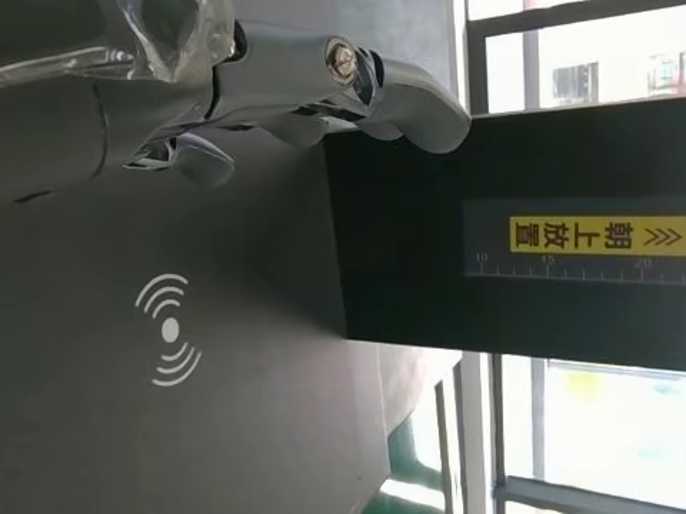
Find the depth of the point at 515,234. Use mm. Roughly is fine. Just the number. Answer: 372
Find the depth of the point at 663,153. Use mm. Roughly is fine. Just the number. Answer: 326
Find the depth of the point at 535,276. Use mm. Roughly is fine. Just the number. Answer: 372
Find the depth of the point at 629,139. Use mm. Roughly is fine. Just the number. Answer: 332
